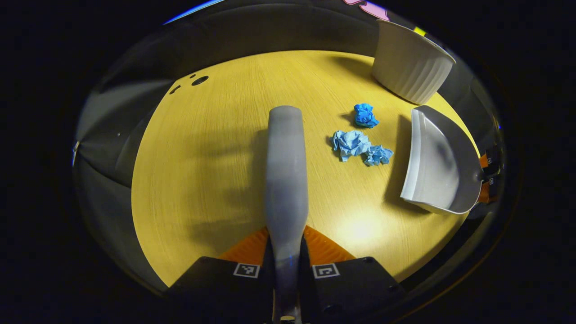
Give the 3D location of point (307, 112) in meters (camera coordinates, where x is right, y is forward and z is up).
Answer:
(0.033, 0.219, 0.099)

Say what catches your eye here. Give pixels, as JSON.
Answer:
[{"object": "white ribbed garbage bin", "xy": [411, 65]}, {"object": "grey broom", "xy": [285, 166]}, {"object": "light blue paper wad", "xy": [355, 145]}, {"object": "grey dustpan", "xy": [438, 164]}, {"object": "wooden desktop", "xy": [211, 148]}, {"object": "darker blue wad", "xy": [365, 115]}]

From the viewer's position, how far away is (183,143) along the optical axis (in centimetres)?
20.5

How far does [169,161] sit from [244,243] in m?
0.21

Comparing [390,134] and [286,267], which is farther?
[390,134]

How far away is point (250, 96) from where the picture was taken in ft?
0.78

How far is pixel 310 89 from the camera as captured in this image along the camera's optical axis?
0.799 ft

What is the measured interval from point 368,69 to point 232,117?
1.389 ft

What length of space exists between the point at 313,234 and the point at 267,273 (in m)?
0.07

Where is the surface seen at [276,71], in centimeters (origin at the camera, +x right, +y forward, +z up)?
(-2.7, 27.3, 25.4)

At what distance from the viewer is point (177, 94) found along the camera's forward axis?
0.877 feet

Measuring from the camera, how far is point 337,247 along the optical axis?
0.10 meters

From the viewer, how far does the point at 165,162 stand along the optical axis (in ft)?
0.63

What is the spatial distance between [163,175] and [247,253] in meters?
0.22

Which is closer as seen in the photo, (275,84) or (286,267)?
(286,267)

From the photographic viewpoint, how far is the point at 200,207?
0.547ft

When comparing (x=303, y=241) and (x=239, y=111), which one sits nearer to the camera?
(x=303, y=241)

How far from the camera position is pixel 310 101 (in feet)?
0.76
